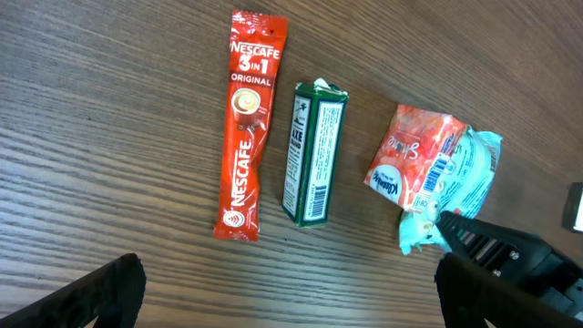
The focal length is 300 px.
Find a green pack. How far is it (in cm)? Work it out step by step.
Pixel: (311, 150)
Edge pixels: (302, 227), (324, 79)
Size in the image = √((324 - 302)² + (227 - 79)²) = 150 px
True size ≈ 10.1 cm
Distance from the camera = focal length × true size / size in the image = 300 × 10.1 / 150 = 20.2 cm
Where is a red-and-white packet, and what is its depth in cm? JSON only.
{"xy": [414, 164], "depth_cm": 21.3}
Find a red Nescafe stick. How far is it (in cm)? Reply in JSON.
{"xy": [248, 119], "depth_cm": 19.2}
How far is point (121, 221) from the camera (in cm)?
19.6
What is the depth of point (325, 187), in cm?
20.5
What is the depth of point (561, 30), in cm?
28.6
